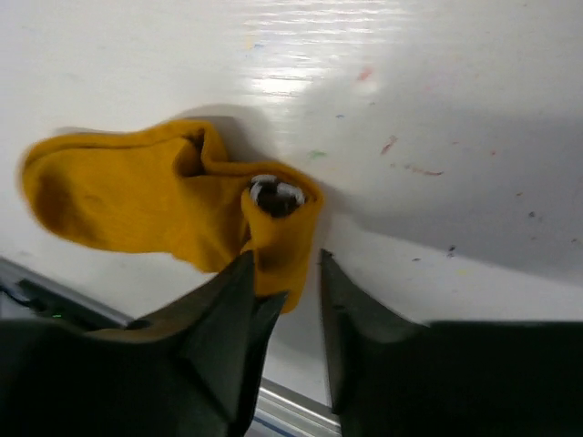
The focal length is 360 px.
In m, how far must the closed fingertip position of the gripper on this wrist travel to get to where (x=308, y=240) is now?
0.020

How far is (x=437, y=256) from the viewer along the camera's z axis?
152 millimetres

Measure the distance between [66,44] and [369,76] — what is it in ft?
0.527

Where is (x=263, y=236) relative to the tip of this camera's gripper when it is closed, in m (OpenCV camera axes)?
(-0.010, -0.010, 0.005)

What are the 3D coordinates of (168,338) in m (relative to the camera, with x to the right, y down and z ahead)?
(-0.023, 0.022, 0.063)

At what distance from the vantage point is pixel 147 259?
0.277 m

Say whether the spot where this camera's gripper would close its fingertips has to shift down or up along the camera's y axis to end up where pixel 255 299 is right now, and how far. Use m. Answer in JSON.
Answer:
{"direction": "down", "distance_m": 0.021}

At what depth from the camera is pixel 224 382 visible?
0.336 feet

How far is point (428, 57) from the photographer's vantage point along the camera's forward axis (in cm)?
11.1

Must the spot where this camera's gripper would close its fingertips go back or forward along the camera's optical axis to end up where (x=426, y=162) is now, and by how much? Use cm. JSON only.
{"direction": "back", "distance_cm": 1.8}

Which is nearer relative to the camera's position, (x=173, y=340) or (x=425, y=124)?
(x=173, y=340)

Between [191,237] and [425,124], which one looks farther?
[191,237]

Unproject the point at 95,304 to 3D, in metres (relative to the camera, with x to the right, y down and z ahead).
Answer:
(-0.228, 0.099, 0.397)

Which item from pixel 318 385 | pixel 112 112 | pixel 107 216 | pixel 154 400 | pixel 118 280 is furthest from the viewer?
pixel 118 280

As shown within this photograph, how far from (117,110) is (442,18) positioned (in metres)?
0.167

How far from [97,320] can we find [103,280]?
8.0 centimetres

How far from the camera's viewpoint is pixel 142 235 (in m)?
0.233

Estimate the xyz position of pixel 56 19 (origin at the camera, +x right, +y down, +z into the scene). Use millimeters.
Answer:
(-120, -98, 175)

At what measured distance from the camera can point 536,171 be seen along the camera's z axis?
0.116 metres

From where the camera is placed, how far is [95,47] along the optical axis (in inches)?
6.86

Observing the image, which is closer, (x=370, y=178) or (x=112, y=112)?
(x=370, y=178)

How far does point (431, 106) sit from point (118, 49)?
0.145 metres

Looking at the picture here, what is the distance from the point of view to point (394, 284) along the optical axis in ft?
0.565

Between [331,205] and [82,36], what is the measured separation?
0.148m

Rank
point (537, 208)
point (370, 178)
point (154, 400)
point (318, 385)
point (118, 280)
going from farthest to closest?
point (118, 280) → point (318, 385) → point (370, 178) → point (537, 208) → point (154, 400)

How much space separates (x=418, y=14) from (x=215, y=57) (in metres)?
0.081

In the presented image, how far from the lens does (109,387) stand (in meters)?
0.049
